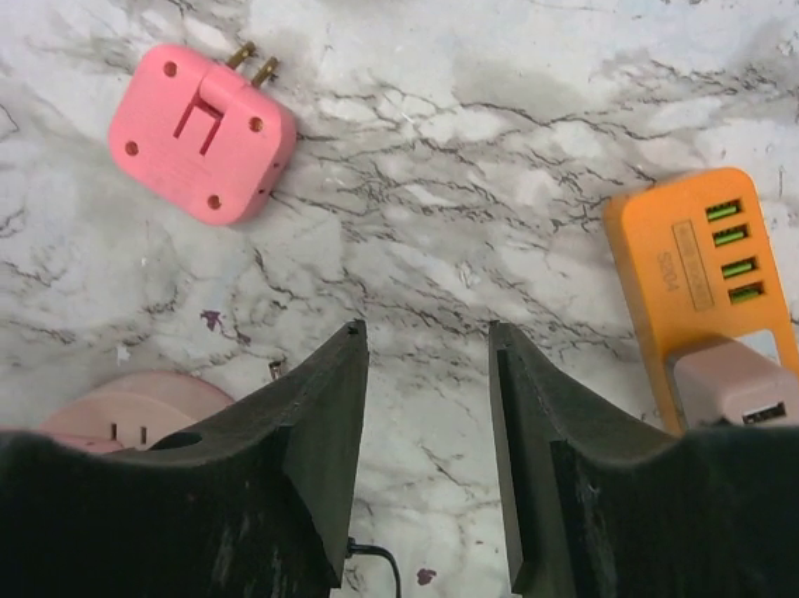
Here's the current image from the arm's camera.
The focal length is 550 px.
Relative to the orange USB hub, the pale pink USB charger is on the left in the image.
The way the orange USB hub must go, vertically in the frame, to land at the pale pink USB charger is up.
